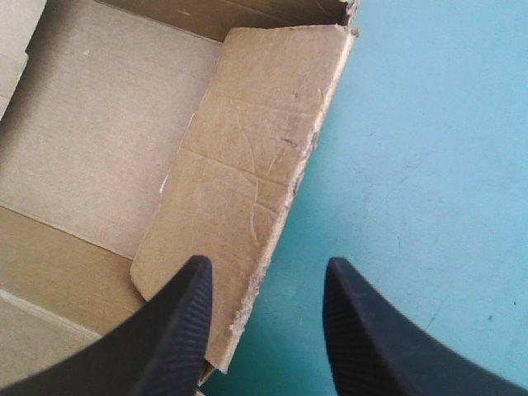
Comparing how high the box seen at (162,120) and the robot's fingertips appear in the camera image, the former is higher.
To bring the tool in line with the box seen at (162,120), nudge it left.
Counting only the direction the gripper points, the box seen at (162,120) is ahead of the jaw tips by 196 mm.
